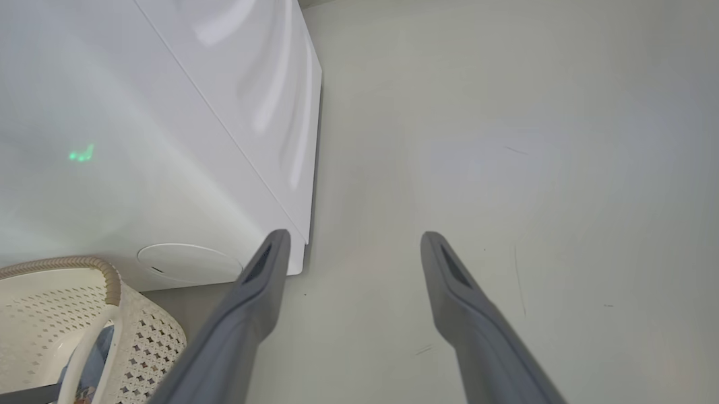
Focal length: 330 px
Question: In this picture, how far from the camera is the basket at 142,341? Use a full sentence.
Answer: The camera is separated from the basket at 142,341 by 29.5 centimetres.

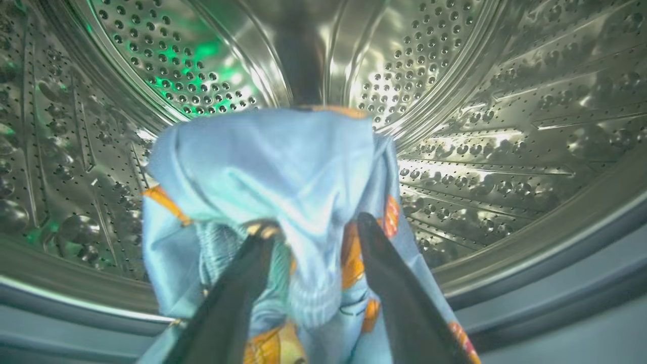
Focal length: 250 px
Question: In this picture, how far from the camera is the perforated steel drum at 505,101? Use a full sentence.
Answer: The camera is separated from the perforated steel drum at 505,101 by 28.2 centimetres.

